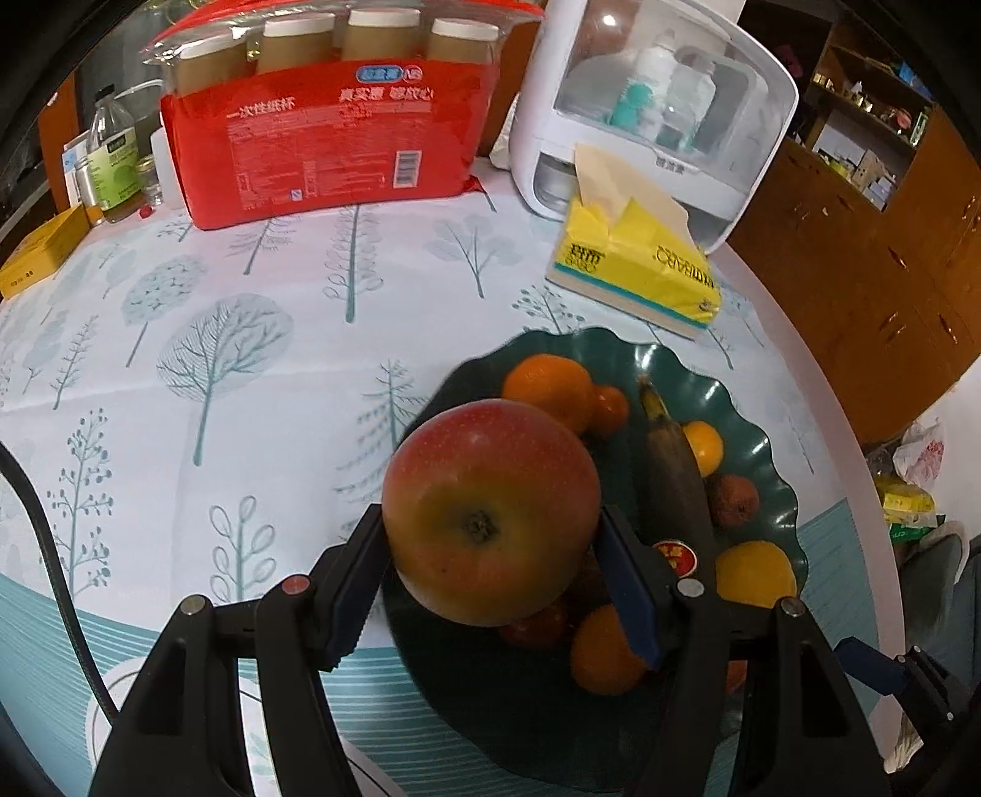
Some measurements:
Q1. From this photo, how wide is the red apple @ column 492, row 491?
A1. 2.4 in

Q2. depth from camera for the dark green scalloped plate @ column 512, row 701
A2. 4.5 in

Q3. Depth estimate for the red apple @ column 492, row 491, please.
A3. 3.6 in

